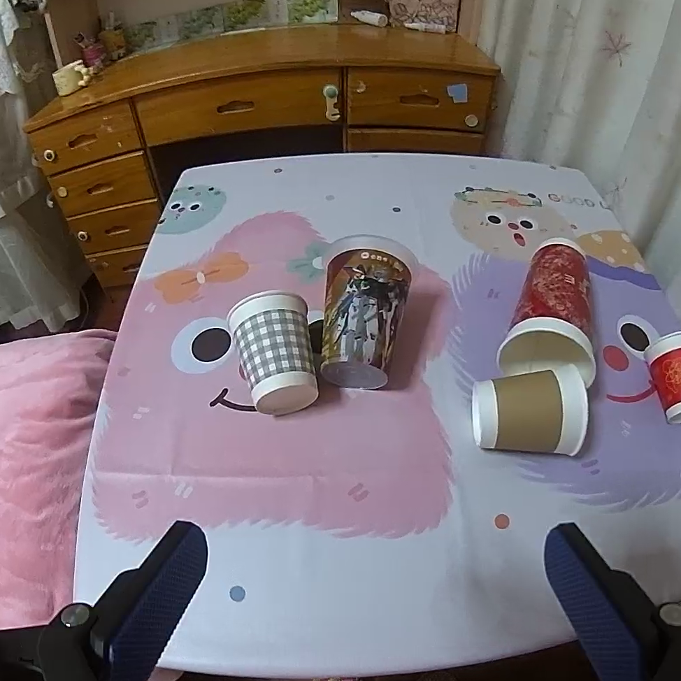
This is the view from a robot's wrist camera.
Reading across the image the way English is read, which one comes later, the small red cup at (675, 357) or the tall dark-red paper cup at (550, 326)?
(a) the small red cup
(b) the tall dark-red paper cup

a

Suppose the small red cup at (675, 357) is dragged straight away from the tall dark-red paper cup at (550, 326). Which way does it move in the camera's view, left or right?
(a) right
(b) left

a

